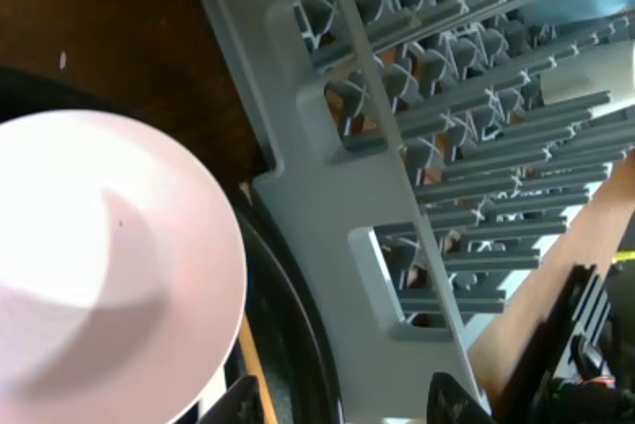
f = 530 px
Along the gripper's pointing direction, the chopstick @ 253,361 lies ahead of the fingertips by 13.7 centimetres.
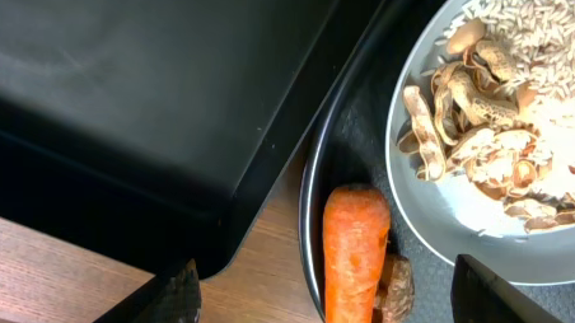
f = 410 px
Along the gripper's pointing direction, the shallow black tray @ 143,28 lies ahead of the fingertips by 11.6 centimetres.
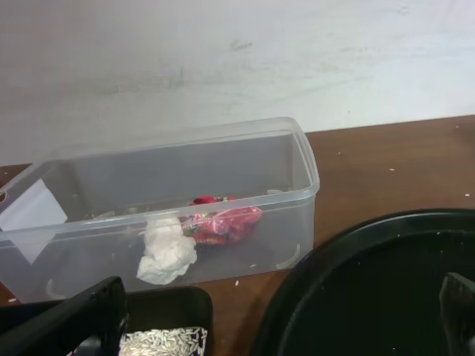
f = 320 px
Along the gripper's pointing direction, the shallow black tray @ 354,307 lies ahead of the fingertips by 12.8 centimetres.
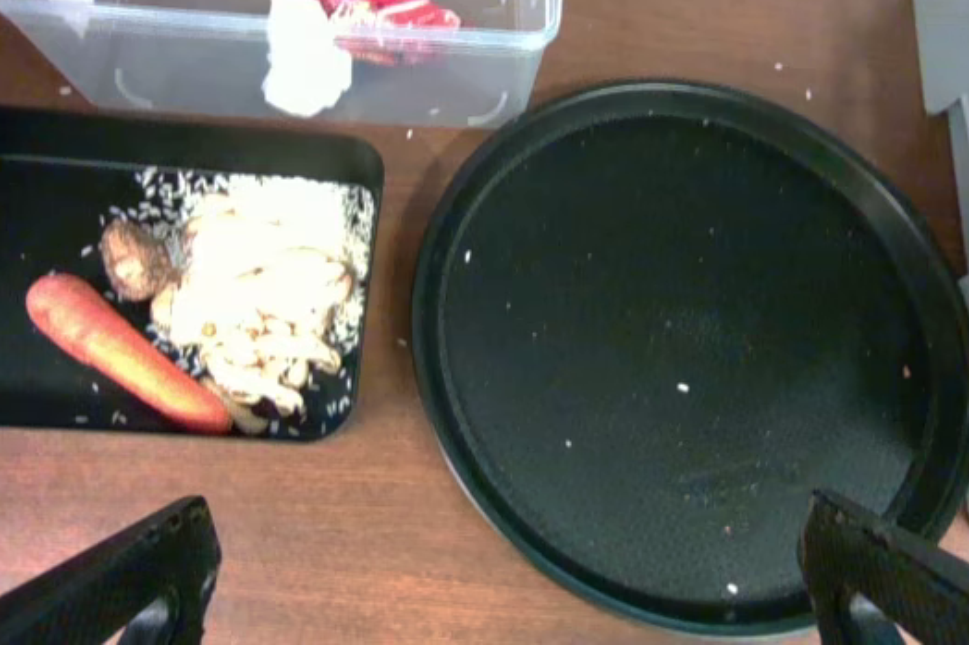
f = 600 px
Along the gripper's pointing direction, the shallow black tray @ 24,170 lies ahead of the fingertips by 30.5 centimetres.
